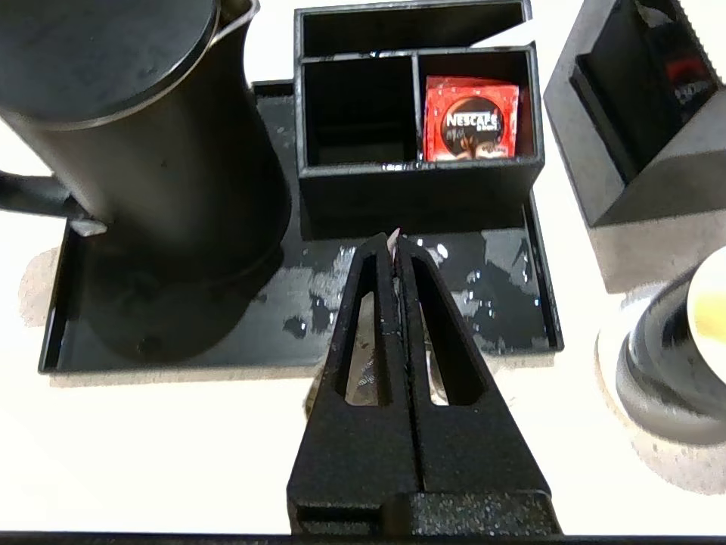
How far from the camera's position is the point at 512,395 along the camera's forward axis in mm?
330

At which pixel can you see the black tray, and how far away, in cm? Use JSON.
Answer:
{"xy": [516, 303], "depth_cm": 34.7}

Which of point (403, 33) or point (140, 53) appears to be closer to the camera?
point (140, 53)

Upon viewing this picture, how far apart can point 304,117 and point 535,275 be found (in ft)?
0.641

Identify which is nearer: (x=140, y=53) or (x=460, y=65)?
(x=140, y=53)

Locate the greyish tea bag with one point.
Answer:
(363, 372)

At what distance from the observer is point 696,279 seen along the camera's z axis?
0.844 feet

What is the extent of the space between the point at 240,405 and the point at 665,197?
32.2cm

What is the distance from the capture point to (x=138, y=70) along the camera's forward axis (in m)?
0.202

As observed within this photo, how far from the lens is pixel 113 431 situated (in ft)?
1.065

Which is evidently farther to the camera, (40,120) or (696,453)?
(696,453)

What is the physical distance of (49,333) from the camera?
0.333 m

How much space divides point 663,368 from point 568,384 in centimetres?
6.3

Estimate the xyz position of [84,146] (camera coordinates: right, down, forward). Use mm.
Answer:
(-123, -56, 214)

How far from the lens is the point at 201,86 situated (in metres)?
0.223

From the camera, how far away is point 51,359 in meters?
0.331

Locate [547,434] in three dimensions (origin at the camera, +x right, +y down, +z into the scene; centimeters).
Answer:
(12.0, 10.6, 32.2)

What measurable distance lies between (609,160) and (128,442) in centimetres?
37.4

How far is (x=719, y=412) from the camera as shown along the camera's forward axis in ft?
0.892
